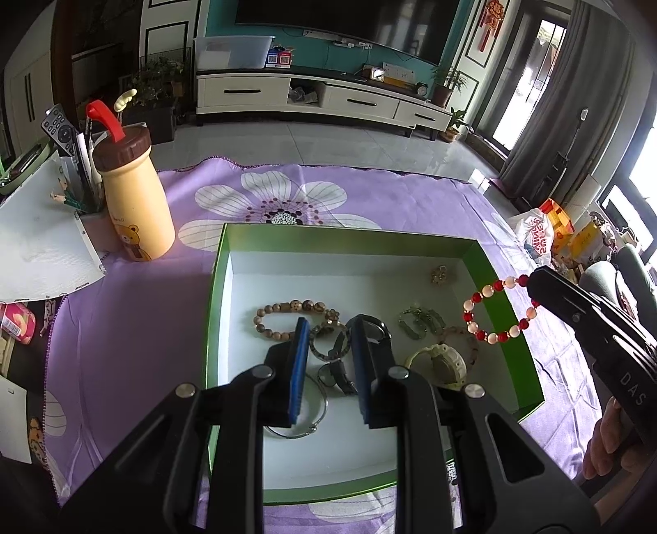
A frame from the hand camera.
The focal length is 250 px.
Operator: In this picture, how far from the camera is point (484, 215)? (Unit: millimetres)
Robot: Approximately 462 mm.
Operator: For point (270, 376) and point (441, 381), whose distance to the camera is larger?
Robot: Point (441, 381).
Operator: Depth check: is point (370, 280) in front of point (460, 369) from the camera's point of view?
Robot: No.
Operator: For point (380, 78) and point (260, 386), which is farther from the camera?
Robot: Point (380, 78).
Operator: Point (441, 381) to point (270, 376), how far? (Unit: millimetres)
Robot: Approximately 205 mm.
Operator: how far between point (260, 386) and point (484, 215)
(Unit: millimetres)
Robot: Approximately 547 mm.
